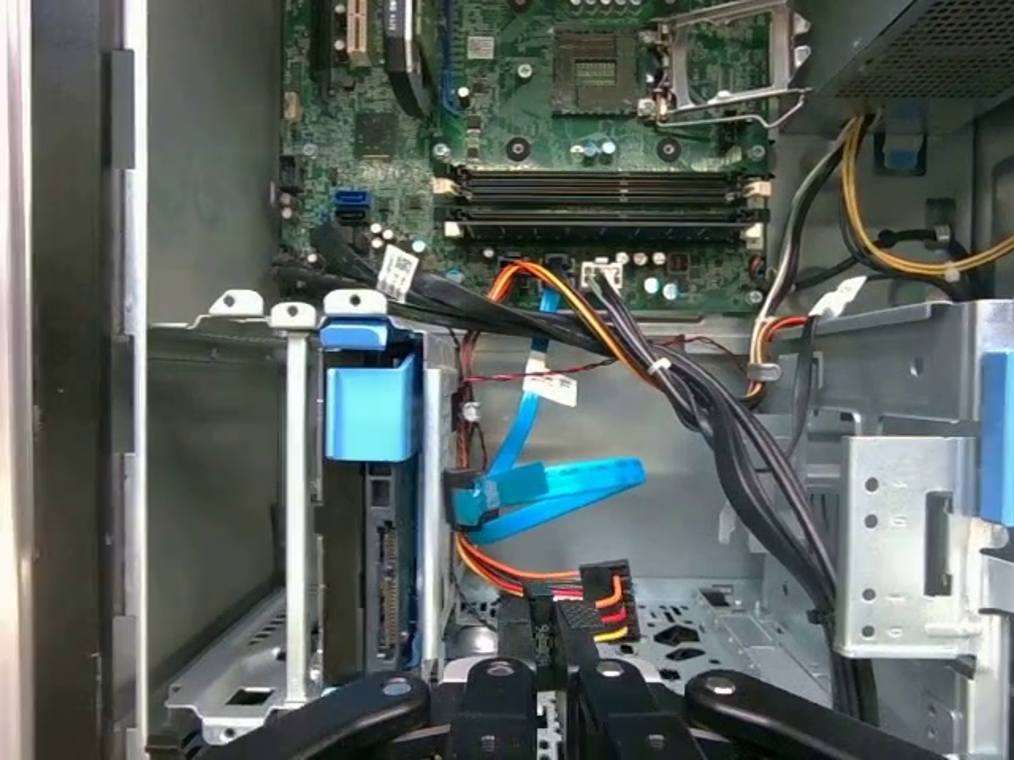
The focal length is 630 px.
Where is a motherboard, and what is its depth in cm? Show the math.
Location: (484, 133)
Edge pixels: (283, 142), (769, 160)
Size in the image = √((769 − 283)² + (160 − 142)²) = 486 px
Real size ≈ 24.3 cm
Depth = focal length × real size ÷ size in the image = 630 × 24.3 ÷ 486 = 31.5 cm
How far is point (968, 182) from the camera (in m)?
0.317
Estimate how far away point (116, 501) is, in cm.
16.7
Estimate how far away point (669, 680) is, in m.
0.243
